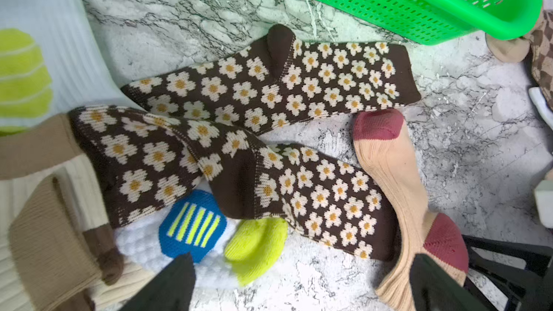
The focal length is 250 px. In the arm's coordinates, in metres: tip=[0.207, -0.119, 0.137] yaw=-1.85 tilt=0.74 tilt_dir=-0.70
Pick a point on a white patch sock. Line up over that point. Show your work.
White patch sock: pixel (188, 226)
Where the gripper would land: (251, 222)
Offset right in the picture: about -0.044 m
Offset up in the picture: about 0.000 m
Picture right, in the arm's axes = (cos(yaw), sin(yaw)) = (cos(-1.85), sin(-1.85)) = (-0.276, -0.961)
Picture up, in the arm's axes = (-sin(yaw), cos(yaw)) = (0.961, -0.276)
Move = offset right * picture right + offset up * picture up = -0.044 * (-0.276, -0.961) + 0.000 * (0.961, -0.276) = (0.012, 0.042) m
Goal = tip + move = (0.207, -0.119) + (0.012, 0.042) = (0.219, -0.077) m
Distance to move = sqrt(0.012^2 + 0.042^2) = 0.044 m
Lined up to begin with (within 0.02 m)? 0.044 >= 0.02, so no
